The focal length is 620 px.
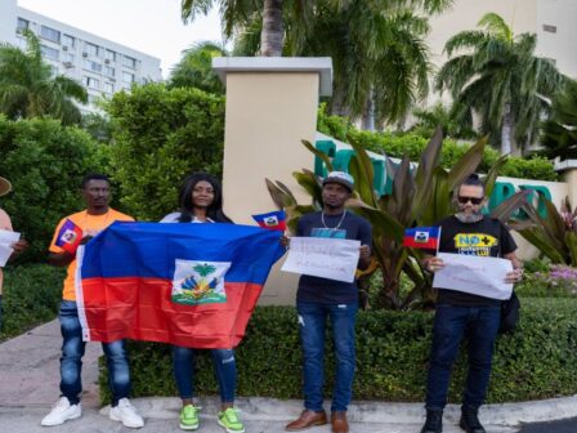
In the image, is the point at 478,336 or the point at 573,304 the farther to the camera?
the point at 573,304

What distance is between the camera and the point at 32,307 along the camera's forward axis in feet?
28.5

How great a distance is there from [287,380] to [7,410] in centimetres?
216

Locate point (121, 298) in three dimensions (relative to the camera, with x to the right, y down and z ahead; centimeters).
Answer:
(-121, 59, 452)

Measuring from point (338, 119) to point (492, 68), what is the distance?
24.2 meters

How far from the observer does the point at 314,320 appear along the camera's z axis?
4313 mm

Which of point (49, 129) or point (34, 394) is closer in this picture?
point (34, 394)

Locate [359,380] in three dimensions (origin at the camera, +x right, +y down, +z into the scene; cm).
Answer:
(54, 124, 464)

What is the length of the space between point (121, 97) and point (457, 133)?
27107 millimetres

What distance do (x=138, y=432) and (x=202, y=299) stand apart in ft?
3.33

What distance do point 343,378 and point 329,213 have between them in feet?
3.80

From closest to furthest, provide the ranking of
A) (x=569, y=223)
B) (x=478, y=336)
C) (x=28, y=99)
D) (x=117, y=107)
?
(x=478, y=336), (x=117, y=107), (x=569, y=223), (x=28, y=99)

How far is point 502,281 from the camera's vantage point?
13.5 feet

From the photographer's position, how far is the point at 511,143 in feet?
104

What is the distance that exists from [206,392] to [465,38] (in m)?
29.5

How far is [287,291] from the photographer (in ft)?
19.7

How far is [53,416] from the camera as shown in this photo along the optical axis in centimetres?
441

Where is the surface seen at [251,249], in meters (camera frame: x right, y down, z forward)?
(-0.27, 0.24, 4.53)

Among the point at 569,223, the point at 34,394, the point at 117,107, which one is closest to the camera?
the point at 34,394

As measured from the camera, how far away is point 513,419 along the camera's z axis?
4.57m

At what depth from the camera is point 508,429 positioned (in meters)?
4.44

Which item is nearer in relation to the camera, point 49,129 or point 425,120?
point 49,129

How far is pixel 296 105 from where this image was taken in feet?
19.8
